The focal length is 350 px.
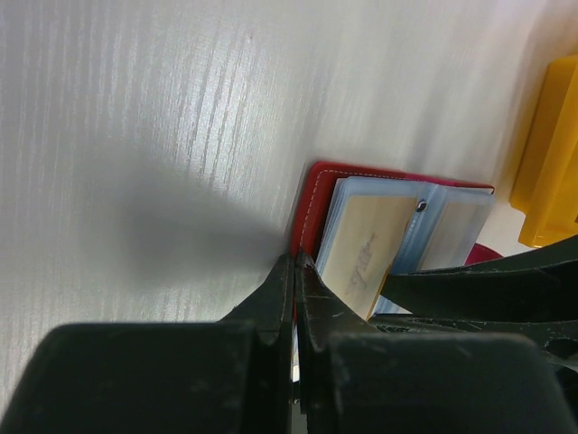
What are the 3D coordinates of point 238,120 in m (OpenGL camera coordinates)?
(-0.017, 0.030, -0.109)

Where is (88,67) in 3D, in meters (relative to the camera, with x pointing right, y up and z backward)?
(-0.048, 0.035, -0.082)

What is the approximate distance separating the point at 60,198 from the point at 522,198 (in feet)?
0.85

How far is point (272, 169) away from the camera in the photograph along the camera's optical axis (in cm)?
12.4

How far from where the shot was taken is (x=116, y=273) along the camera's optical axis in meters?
0.11

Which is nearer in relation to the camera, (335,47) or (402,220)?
(335,47)

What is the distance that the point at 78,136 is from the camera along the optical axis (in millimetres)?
87

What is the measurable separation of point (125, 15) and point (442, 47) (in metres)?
0.12

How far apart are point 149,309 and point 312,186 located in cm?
7.2

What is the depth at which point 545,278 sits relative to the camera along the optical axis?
15.1cm

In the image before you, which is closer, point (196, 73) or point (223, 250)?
point (196, 73)

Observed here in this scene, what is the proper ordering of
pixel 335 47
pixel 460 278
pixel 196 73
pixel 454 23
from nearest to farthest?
1. pixel 196 73
2. pixel 335 47
3. pixel 454 23
4. pixel 460 278

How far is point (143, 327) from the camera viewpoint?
34mm

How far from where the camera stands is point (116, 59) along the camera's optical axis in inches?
3.32

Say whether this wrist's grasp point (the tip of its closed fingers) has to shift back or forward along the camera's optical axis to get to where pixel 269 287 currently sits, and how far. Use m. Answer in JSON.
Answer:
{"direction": "back", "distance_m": 0.045}

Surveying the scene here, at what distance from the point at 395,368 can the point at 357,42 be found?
118mm

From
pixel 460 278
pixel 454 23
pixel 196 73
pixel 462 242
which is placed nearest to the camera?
pixel 196 73

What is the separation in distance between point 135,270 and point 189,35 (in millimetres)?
71

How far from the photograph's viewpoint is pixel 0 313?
0.09m

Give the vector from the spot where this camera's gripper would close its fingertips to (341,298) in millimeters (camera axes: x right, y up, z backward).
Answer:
(22, -20, -19)

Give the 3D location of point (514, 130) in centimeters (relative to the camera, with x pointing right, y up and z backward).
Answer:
(13.6, 5.3, -21.5)

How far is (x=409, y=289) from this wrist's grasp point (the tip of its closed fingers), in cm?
7.1

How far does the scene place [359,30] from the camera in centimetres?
12.1

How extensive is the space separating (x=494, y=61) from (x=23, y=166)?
198 millimetres

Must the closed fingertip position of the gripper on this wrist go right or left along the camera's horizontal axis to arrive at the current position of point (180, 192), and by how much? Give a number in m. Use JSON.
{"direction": "left", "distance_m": 0.036}

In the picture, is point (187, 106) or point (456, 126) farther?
point (456, 126)

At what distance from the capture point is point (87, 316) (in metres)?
0.11
